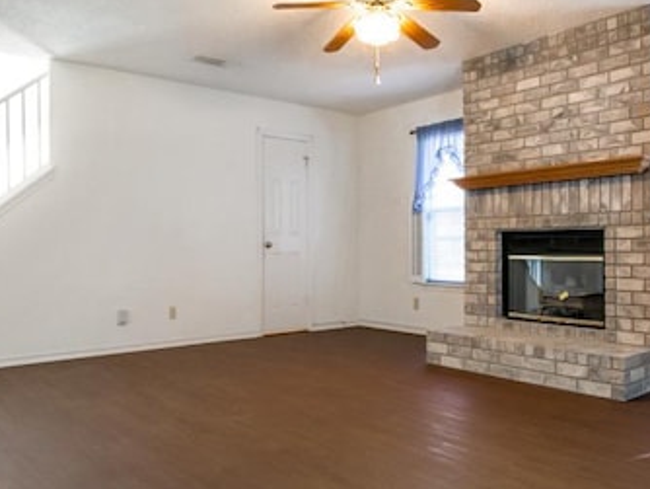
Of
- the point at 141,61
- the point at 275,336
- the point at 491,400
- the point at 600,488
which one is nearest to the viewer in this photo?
the point at 600,488

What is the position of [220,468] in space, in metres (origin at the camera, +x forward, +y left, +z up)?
(2.86, 0.47, -1.05)

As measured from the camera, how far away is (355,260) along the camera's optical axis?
771 centimetres

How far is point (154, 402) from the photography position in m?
4.10

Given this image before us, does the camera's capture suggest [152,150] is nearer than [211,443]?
No

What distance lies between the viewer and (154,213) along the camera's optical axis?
20.3 feet

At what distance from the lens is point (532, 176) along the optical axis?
4.71 meters

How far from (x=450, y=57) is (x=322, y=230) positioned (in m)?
2.82

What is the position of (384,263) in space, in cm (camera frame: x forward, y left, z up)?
(736, -75, -24)

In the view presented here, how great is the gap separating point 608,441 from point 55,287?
4.72 m

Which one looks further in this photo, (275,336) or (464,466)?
(275,336)

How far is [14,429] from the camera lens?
3584 mm

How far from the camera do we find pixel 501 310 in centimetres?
511

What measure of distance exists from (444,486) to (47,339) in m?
4.25

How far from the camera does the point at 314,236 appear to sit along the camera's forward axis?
24.0 feet

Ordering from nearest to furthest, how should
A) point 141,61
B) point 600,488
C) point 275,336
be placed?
point 600,488
point 141,61
point 275,336

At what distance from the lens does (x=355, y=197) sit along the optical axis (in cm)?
773

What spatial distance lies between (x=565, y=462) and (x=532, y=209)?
8.36 ft

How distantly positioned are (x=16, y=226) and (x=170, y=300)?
153 centimetres

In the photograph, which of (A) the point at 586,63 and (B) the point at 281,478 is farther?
(A) the point at 586,63

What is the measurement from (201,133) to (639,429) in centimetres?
500

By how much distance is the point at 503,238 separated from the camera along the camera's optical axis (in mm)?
5122

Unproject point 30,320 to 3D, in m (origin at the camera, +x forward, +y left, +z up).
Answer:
(5.51, 2.54, -0.66)
